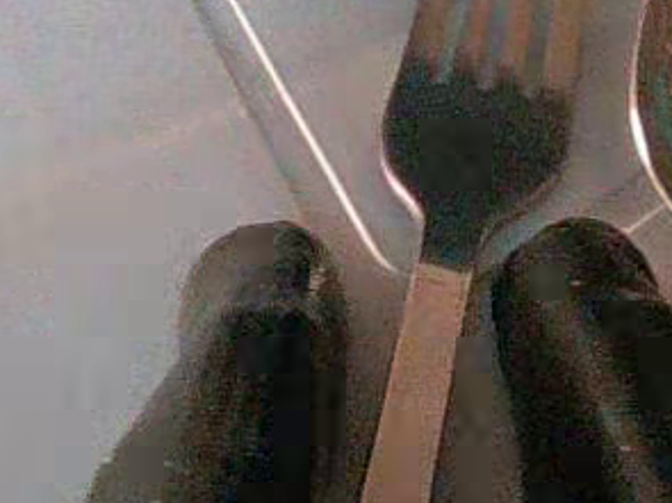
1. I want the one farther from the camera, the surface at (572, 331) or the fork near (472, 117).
the fork near (472, 117)
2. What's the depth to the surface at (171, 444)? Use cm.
6.8 centimetres
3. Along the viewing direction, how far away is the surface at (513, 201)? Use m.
0.110 metres
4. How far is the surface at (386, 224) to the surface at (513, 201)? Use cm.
1.6 centimetres
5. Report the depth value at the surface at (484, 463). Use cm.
9.4 centimetres
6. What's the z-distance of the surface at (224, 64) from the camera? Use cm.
12.1 centimetres
